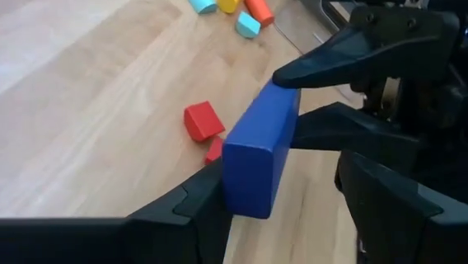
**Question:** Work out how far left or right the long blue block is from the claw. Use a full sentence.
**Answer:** Centering the tool tip on the long blue block calls for a sideways translation of 11 mm to the left.

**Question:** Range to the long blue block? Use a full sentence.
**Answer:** From the lens, the long blue block is about 75 mm away.

